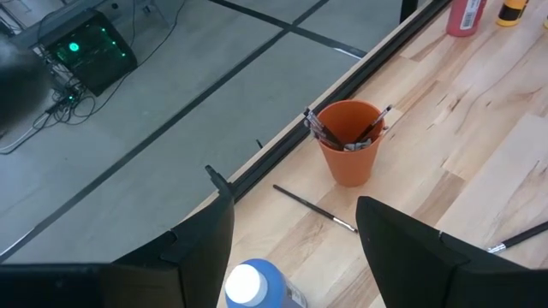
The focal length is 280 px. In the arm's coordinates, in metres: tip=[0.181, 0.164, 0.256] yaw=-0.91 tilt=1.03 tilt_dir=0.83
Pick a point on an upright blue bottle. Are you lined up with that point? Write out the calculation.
Upright blue bottle: at (253, 287)
Going straight down, the gripper lands: below the image
Gap right in the image ≈ -0.056 m
Gap up in the image ≈ -0.006 m (measured parallel to the ground, though from here the point appears above the landing spot)
Image right, in the arm's axes = (cos(yaw), sin(yaw)) = (cos(-0.91), sin(-0.91)) = (0.614, -0.790)
Image up, in the arm's axes = (-sin(yaw), cos(yaw)) = (0.790, 0.614)
Move = gap right × image right + gap up × image up = -0.056 × (0.614, -0.790) + (-0.006) × (0.790, 0.614) = (-0.039, 0.041) m
Goal = tip + move = (0.181, 0.164) + (-0.039, 0.041) = (0.142, 0.205) m
Length of the move = √((-0.039)² + 0.041²) = 0.057 m
Lined up (within 0.02 m)? 0.057 ≥ 0.02, so no
